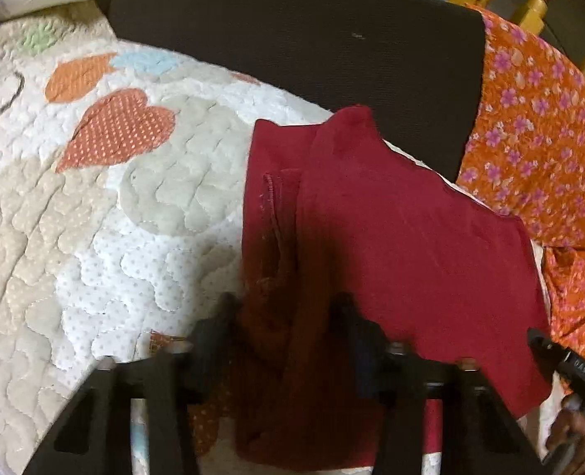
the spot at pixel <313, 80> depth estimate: 28.6 cm.
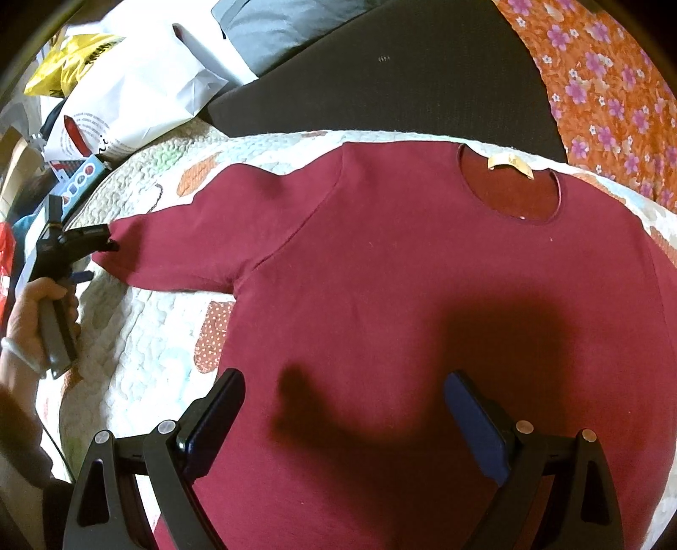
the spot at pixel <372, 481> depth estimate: 10.1 cm.
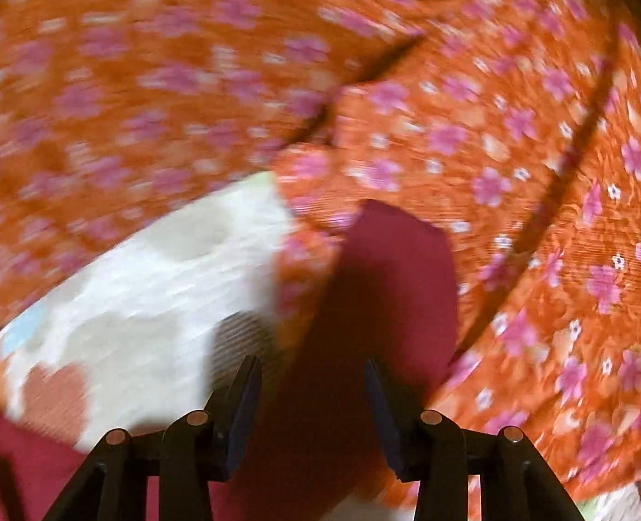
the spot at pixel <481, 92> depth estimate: 17.7 cm.
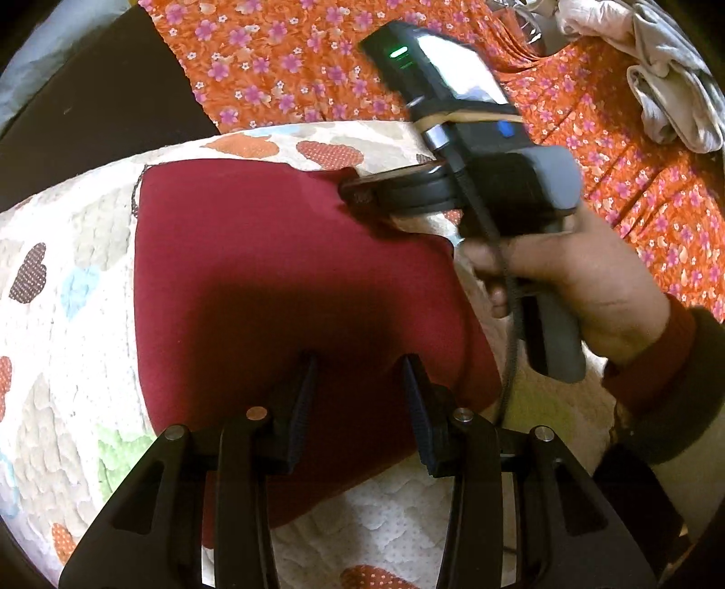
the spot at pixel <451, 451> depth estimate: 6.6 cm.
